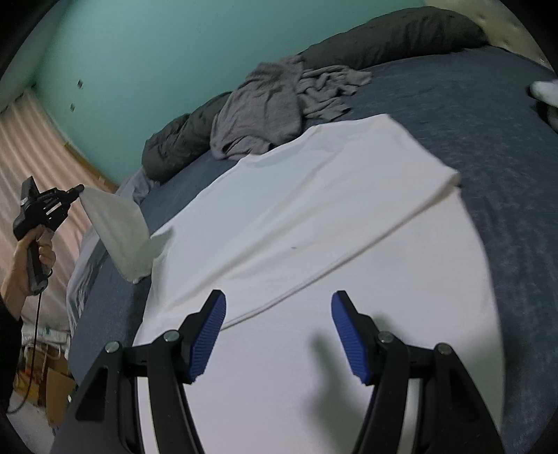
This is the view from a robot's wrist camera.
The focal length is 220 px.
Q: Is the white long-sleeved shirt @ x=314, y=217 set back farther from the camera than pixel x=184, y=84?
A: No.
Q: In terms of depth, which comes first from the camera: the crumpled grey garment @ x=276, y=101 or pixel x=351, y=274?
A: Pixel x=351, y=274 sits closer.
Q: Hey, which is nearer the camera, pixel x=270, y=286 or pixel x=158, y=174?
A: Pixel x=270, y=286 is closer to the camera.
